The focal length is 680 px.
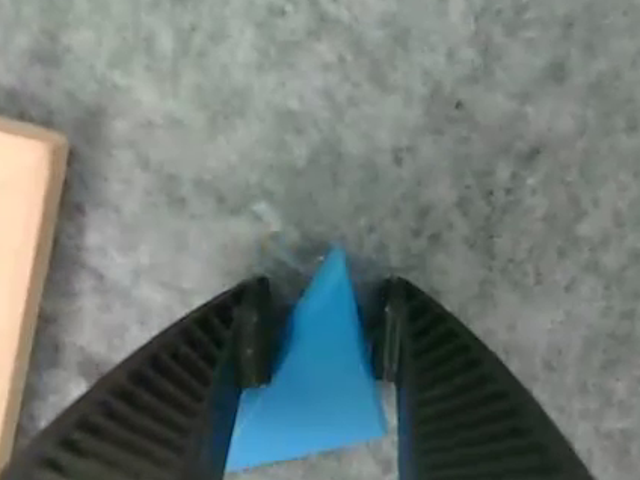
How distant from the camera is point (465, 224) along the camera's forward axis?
0.119 metres

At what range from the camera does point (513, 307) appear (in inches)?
4.93

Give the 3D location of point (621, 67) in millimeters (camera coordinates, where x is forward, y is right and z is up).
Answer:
(112, 49, 28)

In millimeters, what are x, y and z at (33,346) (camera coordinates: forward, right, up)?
(122, -51, -19)

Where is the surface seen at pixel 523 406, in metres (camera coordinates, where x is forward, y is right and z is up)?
(0.096, 0.027, -0.022)

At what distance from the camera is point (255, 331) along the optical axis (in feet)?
0.359

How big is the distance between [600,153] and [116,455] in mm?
88

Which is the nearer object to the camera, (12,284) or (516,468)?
(516,468)

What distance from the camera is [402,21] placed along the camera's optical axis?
0.352ft

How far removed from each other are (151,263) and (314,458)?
0.049 meters

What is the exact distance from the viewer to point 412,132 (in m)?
0.113

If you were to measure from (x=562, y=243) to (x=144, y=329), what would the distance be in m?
0.075

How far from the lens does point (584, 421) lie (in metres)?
0.134

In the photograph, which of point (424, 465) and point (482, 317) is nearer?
point (424, 465)

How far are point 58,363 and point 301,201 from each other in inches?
2.06

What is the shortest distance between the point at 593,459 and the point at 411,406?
0.060m

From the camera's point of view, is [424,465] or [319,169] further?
[319,169]

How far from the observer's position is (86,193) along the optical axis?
0.114m

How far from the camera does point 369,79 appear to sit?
0.110 metres

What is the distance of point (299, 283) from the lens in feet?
0.398

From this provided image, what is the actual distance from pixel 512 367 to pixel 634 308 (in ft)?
0.079
